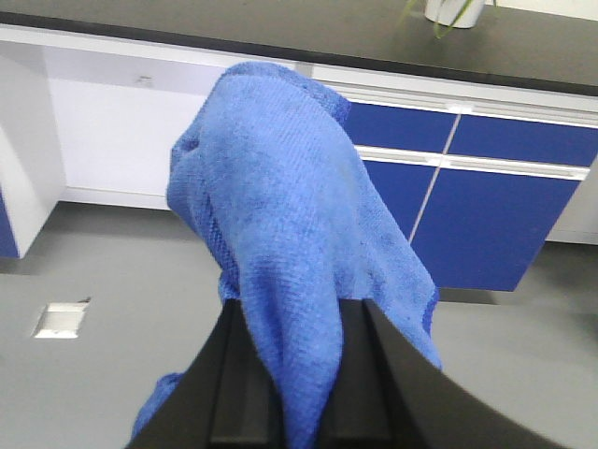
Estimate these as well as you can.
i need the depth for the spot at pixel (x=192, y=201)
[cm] It's 13.1 cm away.
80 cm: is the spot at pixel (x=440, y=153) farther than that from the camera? Yes.
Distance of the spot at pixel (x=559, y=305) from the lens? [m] I'd estimate 1.621 m.
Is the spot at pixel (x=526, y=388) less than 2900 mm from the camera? Yes.
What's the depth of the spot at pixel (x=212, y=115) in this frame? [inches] Estimated at 5.0 in.
